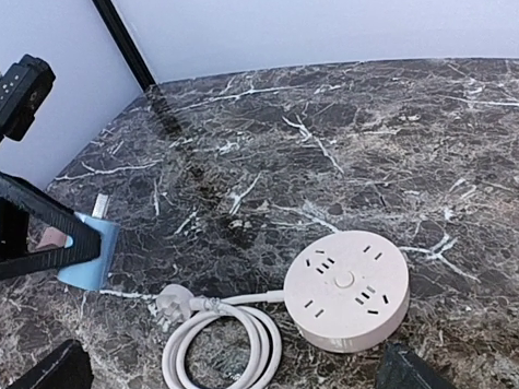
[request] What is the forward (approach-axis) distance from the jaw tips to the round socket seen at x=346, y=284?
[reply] 0.146 m
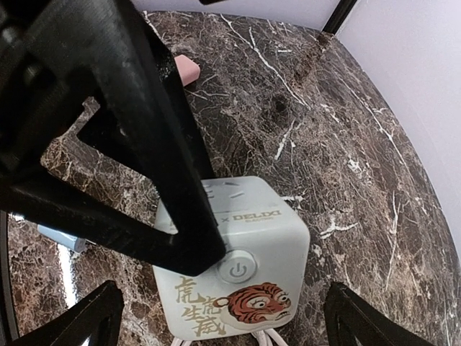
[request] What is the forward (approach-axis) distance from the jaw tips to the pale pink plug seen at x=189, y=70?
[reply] 0.275 m
